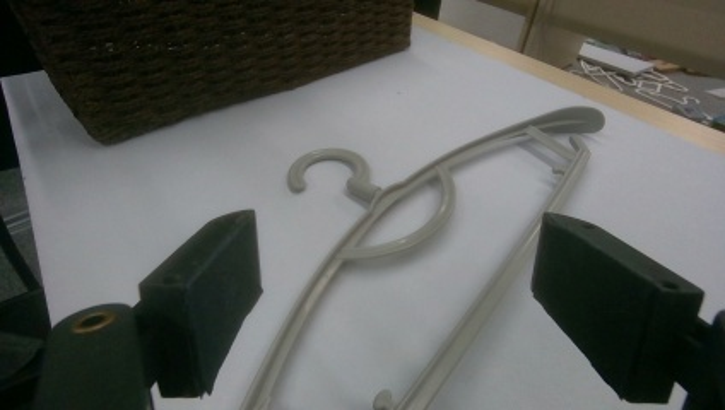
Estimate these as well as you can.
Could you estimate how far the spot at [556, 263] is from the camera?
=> The camera is 3 in from the spot at [556, 263].
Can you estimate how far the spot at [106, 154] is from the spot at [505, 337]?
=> Looks like 13 in.
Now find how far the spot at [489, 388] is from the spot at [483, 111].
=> Around 11 in, point to point.
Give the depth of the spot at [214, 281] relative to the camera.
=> Roughly 3 in.
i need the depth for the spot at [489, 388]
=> 7 in or so.
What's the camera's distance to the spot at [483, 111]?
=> Roughly 15 in.
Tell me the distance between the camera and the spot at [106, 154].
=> The camera is 13 in from the spot at [106, 154].
